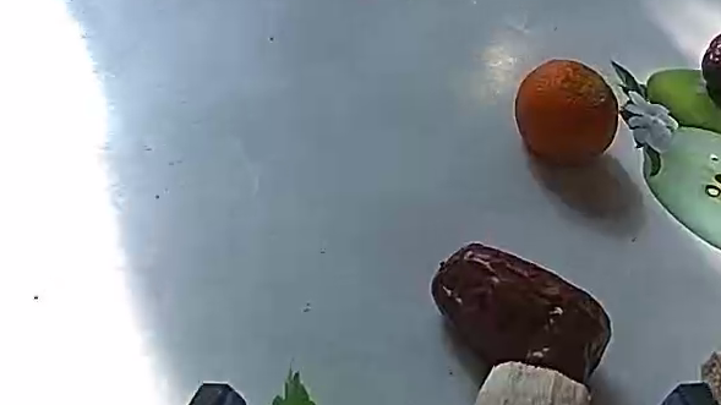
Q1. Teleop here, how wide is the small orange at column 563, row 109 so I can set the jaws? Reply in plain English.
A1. The width across the small orange at column 563, row 109 works out to 31 mm.

